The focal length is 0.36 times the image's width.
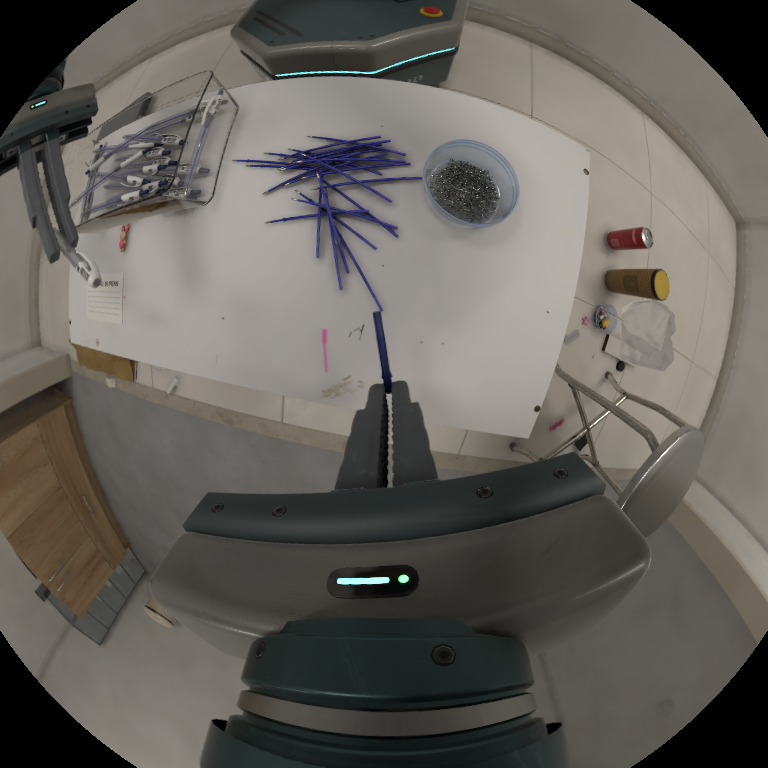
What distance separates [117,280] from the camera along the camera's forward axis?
0.243 meters

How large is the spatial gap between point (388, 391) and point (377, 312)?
57mm

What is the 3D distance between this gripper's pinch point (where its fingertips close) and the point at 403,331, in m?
0.090

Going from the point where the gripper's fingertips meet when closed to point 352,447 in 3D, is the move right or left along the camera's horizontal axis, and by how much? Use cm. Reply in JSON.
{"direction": "left", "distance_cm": 1.9}

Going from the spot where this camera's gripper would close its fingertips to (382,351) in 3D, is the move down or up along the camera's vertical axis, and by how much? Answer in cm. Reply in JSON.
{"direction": "up", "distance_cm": 3.2}

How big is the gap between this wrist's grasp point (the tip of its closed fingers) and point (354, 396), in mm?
95

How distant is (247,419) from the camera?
0.757 meters

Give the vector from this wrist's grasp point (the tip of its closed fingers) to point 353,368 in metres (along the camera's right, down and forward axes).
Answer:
(-0.037, -0.026, 0.077)

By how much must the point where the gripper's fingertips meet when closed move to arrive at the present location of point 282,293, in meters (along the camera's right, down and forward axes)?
(-0.109, -0.103, 0.052)

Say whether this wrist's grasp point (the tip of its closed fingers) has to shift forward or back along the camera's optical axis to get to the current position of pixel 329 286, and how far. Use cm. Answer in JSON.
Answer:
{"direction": "forward", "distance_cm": 5.0}

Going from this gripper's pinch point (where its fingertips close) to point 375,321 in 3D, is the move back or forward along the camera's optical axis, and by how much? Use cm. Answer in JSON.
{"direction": "back", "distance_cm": 2.4}

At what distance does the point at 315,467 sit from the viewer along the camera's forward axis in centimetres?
80.8

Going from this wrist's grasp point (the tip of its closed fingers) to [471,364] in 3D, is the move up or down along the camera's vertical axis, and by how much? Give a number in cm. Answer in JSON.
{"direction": "up", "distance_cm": 3.1}

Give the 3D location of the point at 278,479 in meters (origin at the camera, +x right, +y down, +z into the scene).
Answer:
(-0.350, 0.317, 0.830)

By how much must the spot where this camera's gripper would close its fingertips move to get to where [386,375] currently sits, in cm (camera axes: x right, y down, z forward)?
(-0.3, -1.6, -1.2)

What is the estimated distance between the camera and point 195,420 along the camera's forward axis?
0.767 meters

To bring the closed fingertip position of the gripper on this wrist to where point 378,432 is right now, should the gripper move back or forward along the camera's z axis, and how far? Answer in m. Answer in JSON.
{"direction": "back", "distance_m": 0.075}

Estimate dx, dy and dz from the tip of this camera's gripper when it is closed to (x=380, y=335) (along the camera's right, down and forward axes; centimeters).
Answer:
(-0.7, -4.3, -2.1)
